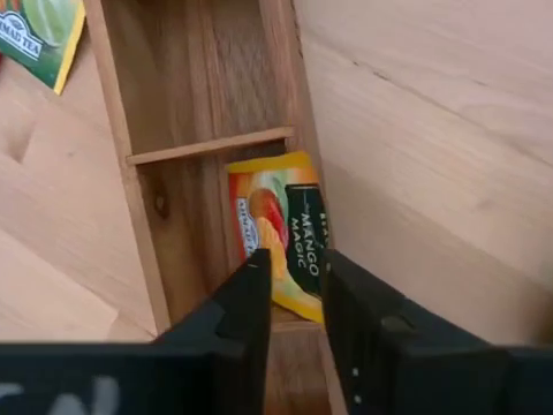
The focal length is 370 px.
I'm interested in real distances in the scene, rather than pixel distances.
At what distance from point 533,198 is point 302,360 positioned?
5.46 inches

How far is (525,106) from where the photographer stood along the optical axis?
168 millimetres

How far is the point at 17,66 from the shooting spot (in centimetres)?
21.3

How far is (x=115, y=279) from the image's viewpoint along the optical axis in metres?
0.22

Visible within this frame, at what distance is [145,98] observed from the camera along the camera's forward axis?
16.9 centimetres

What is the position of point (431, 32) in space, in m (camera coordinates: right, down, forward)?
(0.069, -0.078, 0.170)

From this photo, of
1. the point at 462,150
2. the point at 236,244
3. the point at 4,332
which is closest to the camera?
the point at 462,150

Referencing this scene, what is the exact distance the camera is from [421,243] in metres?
0.19

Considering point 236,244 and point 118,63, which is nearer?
point 118,63

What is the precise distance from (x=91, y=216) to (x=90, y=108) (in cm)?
6.2

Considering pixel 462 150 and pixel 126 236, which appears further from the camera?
pixel 126 236

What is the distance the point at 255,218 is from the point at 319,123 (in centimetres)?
6.3

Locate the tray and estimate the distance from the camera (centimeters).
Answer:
(204, 110), 18.9 centimeters

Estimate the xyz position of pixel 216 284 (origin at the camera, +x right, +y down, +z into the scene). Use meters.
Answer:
(-0.033, 0.042, 0.205)

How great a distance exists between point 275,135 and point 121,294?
0.15 meters

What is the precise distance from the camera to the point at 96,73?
0.20 meters

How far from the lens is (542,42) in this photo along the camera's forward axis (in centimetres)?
16.2

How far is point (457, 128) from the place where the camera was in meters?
0.17
